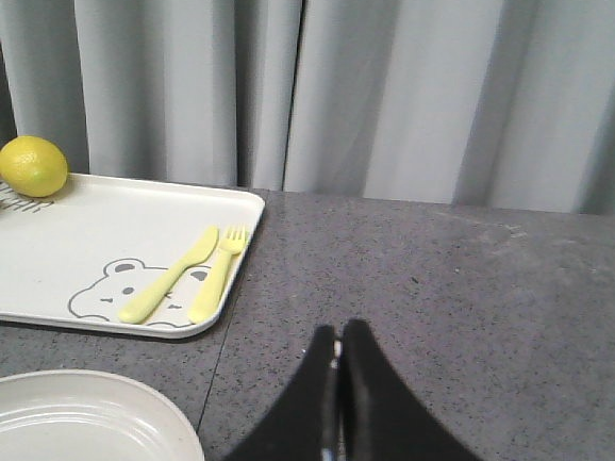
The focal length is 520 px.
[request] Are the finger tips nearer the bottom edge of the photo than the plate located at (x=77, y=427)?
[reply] no
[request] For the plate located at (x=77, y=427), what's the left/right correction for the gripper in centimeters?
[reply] 16.6 centimeters to the left
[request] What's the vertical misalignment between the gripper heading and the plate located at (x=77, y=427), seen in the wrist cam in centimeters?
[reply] 16.6 centimeters down
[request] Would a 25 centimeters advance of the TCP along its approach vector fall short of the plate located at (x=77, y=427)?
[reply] no
